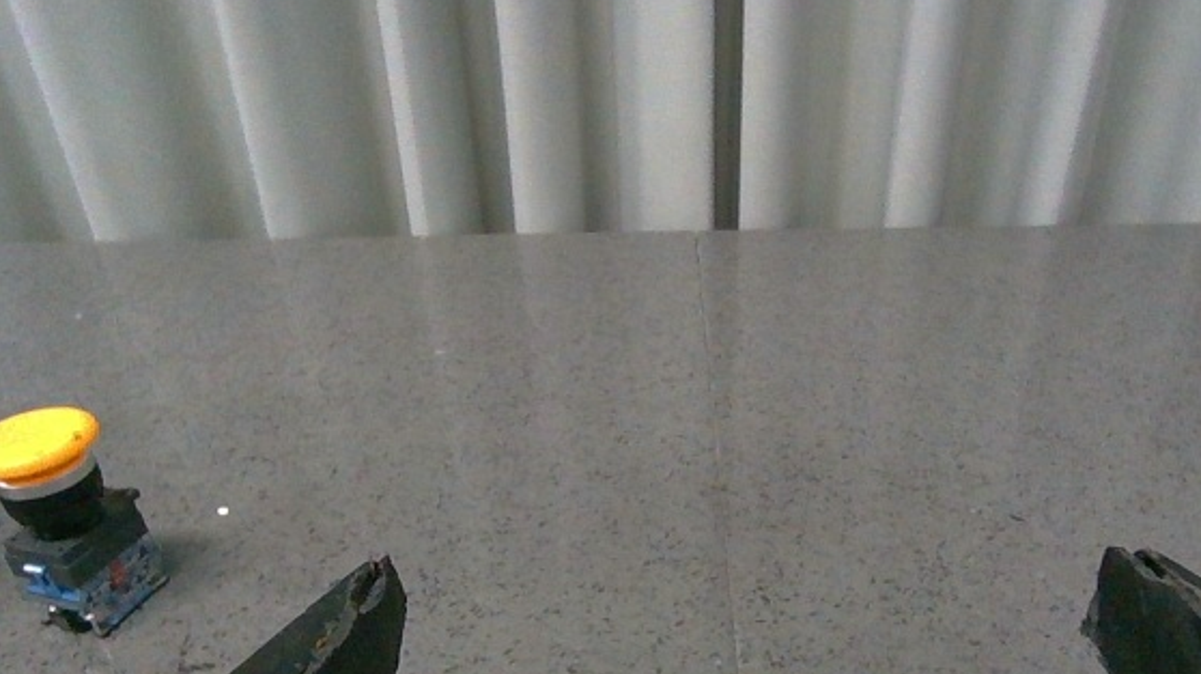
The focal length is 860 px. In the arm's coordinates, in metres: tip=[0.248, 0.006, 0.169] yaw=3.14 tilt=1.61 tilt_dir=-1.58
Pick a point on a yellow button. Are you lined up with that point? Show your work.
Yellow button: at (37, 444)
Going straight down, the gripper lands: below the picture
Gap right in the picture ≈ -0.212 m
Gap up in the picture ≈ 0.160 m
Picture right, in the arm's axes = (cos(yaw), sin(yaw)) = (cos(3.14), sin(3.14)) = (-1.000, 0.002)
Picture up, in the arm's axes = (-sin(yaw), cos(yaw)) = (-0.002, -1.000)
Move = gap right × picture right + gap up × picture up = -0.212 × (-1.000, 0.002) + 0.160 × (-0.002, -1.000) = (0.212, -0.160) m
Goal = tip + move = (0.248, 0.006) + (0.212, -0.160) = (0.460, -0.154) m
Distance to move = √(0.212² + (-0.160)²) = 0.266 m
Lined up (within 0.02 m)? 0.266 ≥ 0.02, so no
